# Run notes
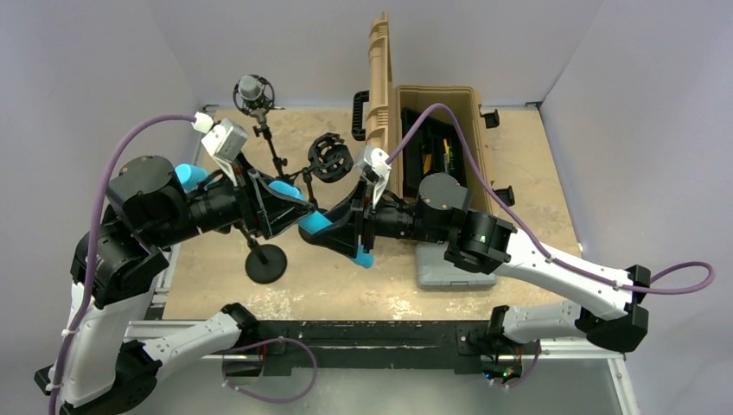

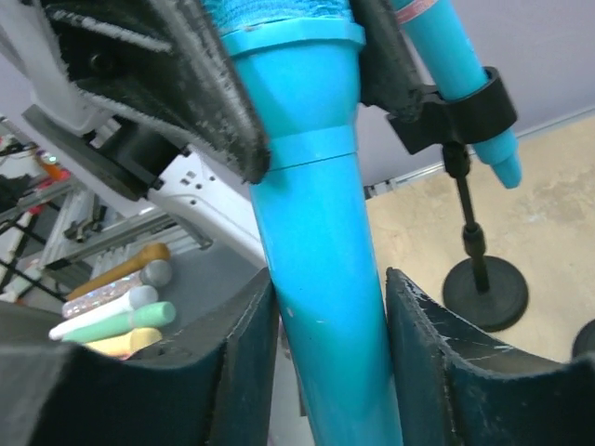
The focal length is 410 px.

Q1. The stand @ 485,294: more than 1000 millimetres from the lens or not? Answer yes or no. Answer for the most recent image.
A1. No

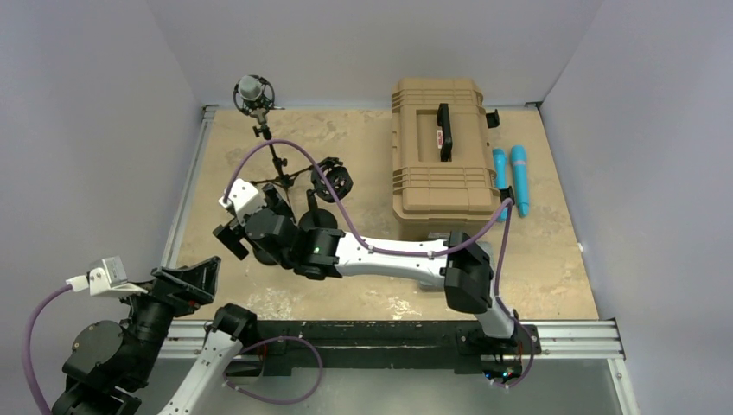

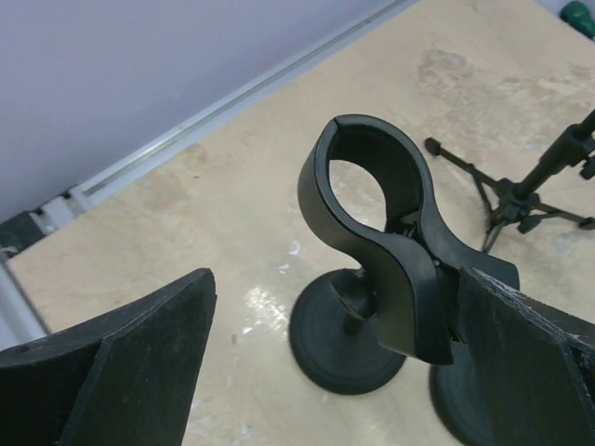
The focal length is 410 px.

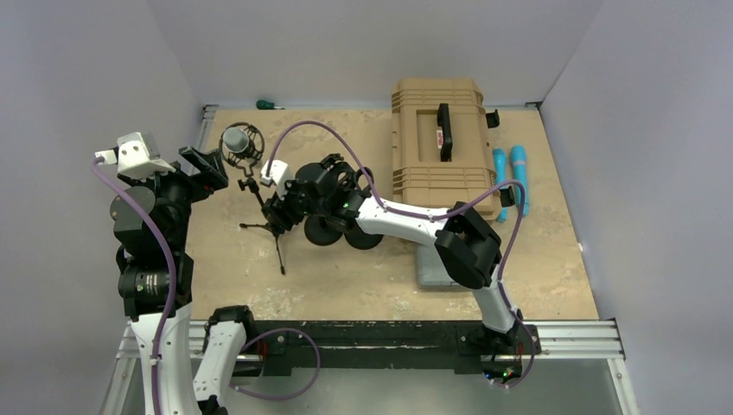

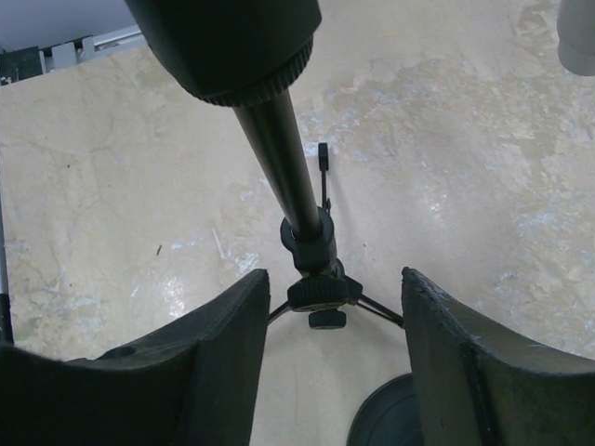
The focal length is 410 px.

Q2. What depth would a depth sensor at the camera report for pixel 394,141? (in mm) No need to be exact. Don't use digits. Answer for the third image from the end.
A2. One hundred forty-nine millimetres

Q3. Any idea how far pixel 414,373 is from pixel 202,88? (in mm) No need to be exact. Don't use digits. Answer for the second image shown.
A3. Eighty-six millimetres

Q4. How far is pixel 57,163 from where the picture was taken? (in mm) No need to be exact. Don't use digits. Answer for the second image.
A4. One thousand three hundred twenty-nine millimetres

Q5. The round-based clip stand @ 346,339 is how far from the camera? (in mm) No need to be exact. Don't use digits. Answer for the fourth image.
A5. Three hundred forty-three millimetres

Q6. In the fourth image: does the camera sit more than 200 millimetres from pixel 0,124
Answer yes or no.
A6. Yes

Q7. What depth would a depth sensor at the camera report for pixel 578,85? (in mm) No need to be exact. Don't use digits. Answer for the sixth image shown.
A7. Three hundred seventeen millimetres

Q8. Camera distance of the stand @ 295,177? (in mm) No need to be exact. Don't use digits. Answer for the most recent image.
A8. Ninety-five millimetres

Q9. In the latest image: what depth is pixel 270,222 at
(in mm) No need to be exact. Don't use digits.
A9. Three hundred fourteen millimetres

